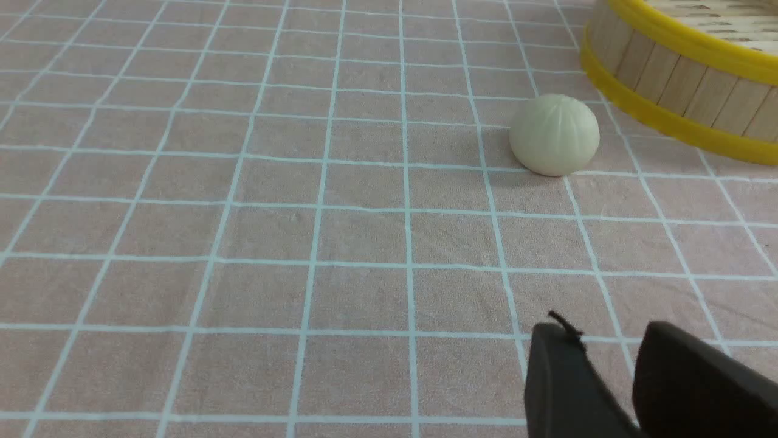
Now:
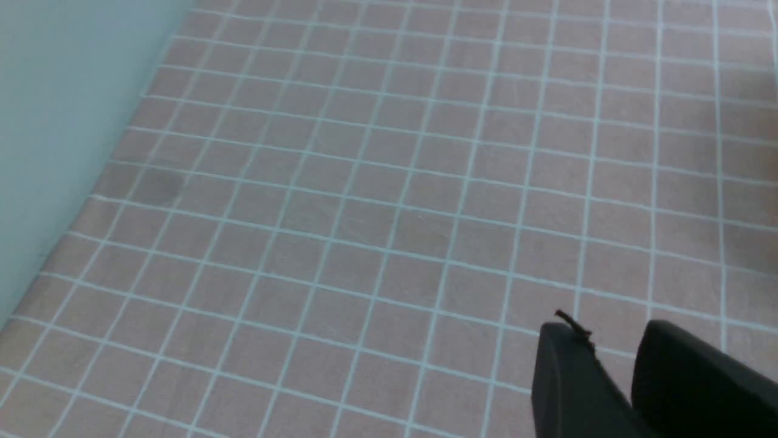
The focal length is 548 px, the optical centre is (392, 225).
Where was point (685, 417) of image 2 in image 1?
on the gripper
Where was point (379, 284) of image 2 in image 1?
[147, 185]
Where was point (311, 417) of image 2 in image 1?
[23, 348]
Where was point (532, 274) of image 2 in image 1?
[351, 158]
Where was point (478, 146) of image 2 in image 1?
[275, 59]
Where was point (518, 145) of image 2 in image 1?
[321, 57]
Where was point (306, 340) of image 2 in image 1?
[25, 257]
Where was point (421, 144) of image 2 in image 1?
[205, 60]
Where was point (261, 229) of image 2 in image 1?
out of view
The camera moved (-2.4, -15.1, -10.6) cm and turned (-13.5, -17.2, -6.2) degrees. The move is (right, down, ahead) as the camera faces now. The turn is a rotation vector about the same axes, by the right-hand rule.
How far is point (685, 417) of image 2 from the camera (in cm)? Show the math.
Match in image 1: it moves with the camera, so can't triangulate
Depth by eye ≈ 9.4 cm
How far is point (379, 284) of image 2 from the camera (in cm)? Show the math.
Match in image 1: (147, 185)
Lens distortion: small
Without the rotation = (147, 185) rotated by (13.5, 17.2, 6.2) degrees = (331, 41)
Shift in y = 41 − 284 = -243 px
Pixels from centre = 41 − 225 = -184 px
Depth = (focal length × move down − pixels from centre × move ahead) ÷ shift = (548 × (-15.1) − (-184) × (-10.6)) ÷ (-243) = (-8274.8 − 1950.4) ÷ (-243) = -10225.2 ÷ (-243) = 42.1 cm
